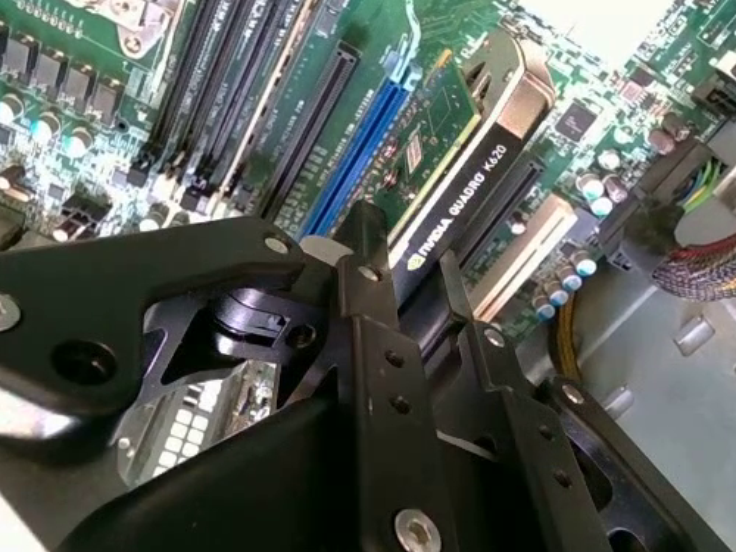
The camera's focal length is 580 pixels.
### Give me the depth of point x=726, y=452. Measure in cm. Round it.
17 cm

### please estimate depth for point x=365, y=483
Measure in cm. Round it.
7 cm

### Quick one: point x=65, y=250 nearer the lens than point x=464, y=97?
Yes

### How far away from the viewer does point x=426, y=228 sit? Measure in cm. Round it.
13 cm

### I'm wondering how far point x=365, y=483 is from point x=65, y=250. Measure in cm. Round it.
5 cm

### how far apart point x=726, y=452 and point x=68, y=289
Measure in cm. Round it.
18 cm

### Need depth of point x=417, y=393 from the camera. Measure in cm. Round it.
9 cm

